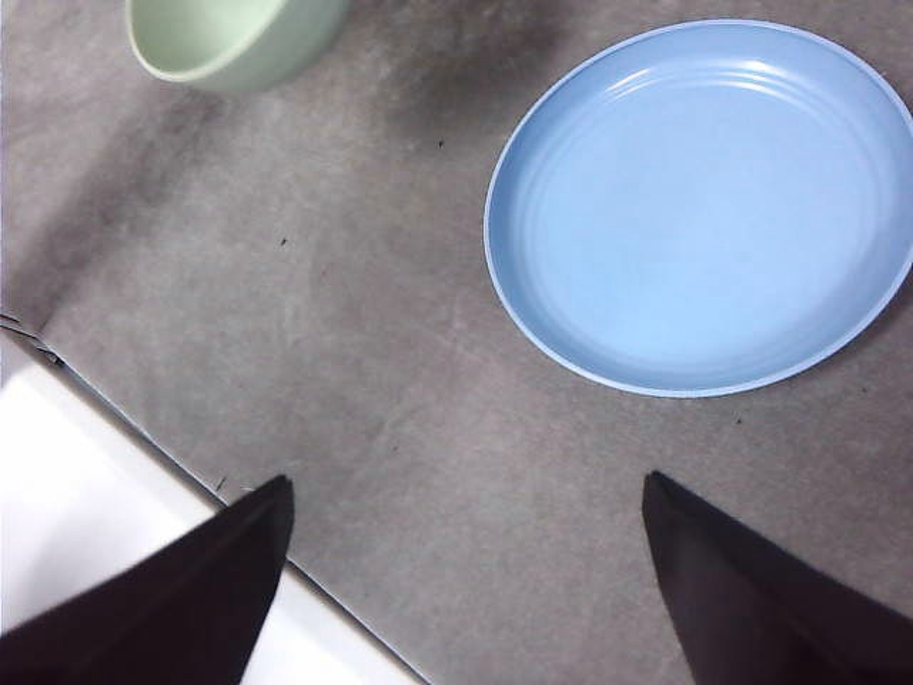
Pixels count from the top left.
Suppose the blue plate at (699, 207) and a cup placed at the exact middle of the image trade positions. Which way does the blue plate at (699, 207) travel, left or right?

left

Moving the green bowl at (201, 29) away from the photo's centre by pulling: which side is the puller on, right or left?

left

If the robot turns its camera a little to the left, does the green bowl at (201, 29) move toward the middle of the view?

yes

